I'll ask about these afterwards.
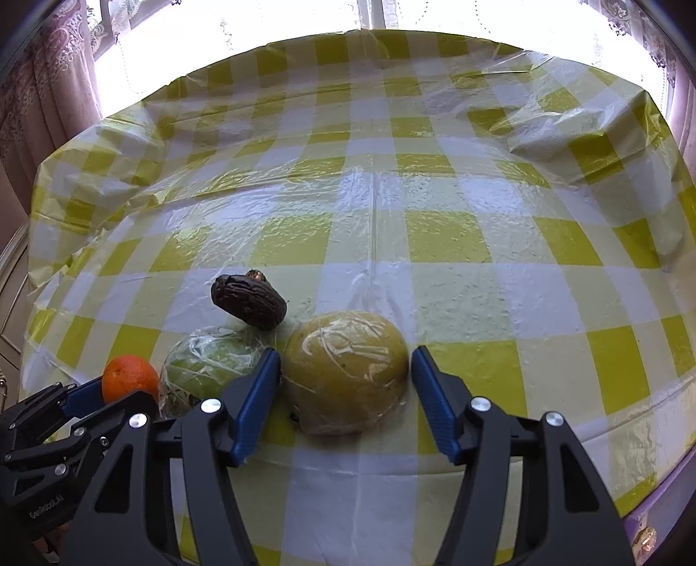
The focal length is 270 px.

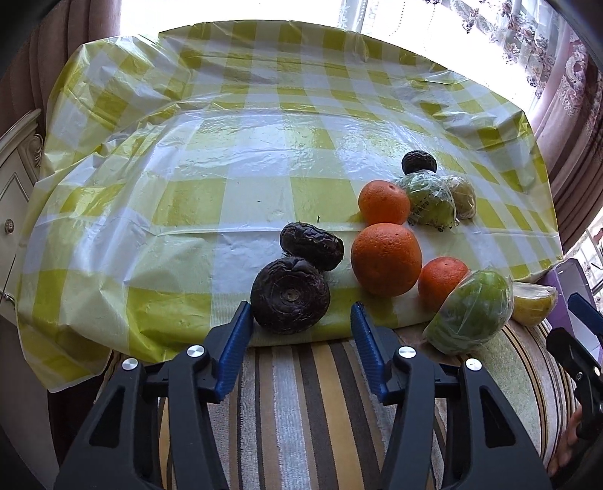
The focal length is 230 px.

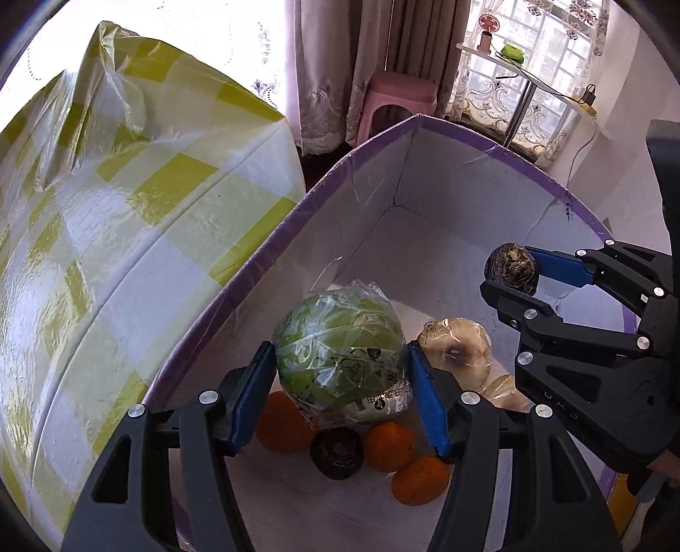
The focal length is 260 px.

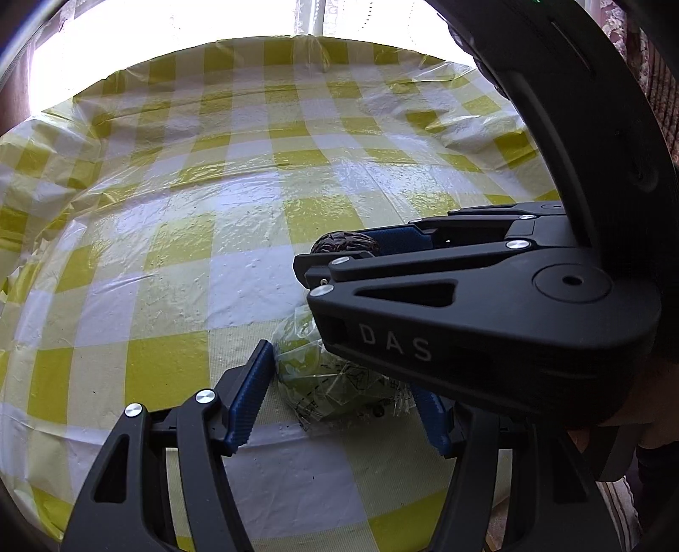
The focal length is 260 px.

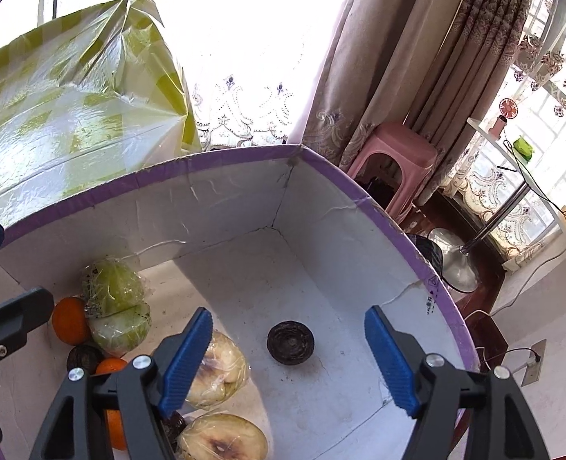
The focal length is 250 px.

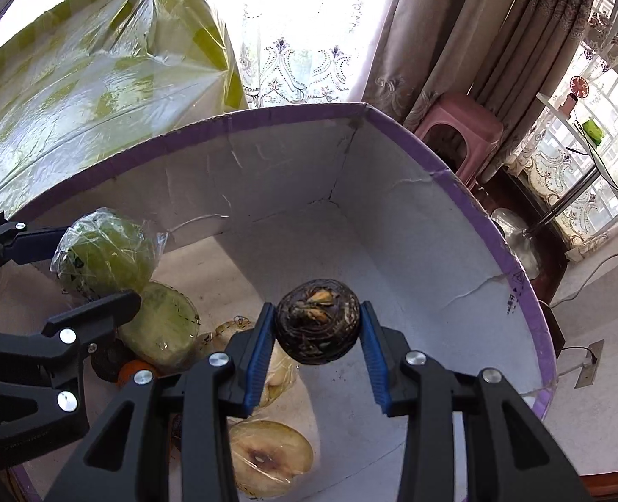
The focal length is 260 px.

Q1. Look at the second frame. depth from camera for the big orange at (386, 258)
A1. ~120 millimetres.

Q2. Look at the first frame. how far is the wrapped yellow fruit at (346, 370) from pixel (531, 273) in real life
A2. ~137 millimetres.

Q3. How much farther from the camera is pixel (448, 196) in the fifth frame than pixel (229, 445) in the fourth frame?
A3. 1278 millimetres.

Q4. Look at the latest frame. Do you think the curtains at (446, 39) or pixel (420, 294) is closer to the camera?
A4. Pixel (420, 294).

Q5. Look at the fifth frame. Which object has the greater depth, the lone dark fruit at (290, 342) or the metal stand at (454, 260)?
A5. The metal stand.

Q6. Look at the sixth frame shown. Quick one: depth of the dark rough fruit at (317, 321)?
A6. ~102 millimetres.

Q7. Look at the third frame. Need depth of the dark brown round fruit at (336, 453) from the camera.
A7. ~146 millimetres.

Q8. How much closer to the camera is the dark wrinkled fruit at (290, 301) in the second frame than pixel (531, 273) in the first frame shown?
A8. 36 millimetres.

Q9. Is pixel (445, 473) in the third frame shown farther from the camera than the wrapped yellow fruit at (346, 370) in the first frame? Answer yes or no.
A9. Yes.

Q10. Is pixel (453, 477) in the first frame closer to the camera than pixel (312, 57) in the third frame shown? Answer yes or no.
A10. Yes.

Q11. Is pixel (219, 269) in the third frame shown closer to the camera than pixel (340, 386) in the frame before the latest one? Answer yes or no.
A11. Yes.

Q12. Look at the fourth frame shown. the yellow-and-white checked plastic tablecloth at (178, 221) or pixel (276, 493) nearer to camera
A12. Pixel (276, 493).

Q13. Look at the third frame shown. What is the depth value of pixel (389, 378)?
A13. ~95 millimetres.

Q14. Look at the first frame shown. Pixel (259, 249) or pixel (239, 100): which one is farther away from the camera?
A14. Pixel (239, 100).

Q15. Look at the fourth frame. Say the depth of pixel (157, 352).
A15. ~115 millimetres.

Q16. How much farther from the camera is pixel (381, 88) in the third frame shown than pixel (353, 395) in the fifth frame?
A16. 597 millimetres.

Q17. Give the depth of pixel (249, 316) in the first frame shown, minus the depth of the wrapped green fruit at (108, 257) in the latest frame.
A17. 29 millimetres.

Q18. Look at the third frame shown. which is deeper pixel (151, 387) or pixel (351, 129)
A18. Pixel (351, 129).

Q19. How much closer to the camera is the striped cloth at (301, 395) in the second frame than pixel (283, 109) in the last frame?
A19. 50 millimetres.

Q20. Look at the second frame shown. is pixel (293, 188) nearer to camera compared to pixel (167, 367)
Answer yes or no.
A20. No.

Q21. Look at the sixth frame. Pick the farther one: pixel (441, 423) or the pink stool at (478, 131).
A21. The pink stool at (478, 131).

